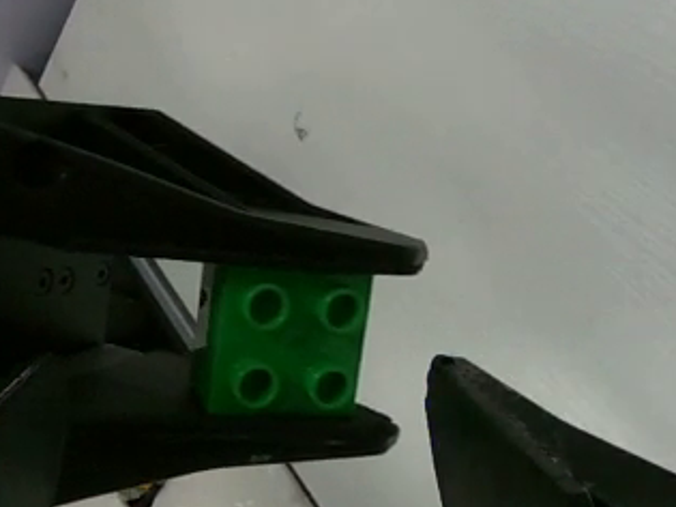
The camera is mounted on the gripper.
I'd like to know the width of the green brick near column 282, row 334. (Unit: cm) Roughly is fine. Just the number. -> 3
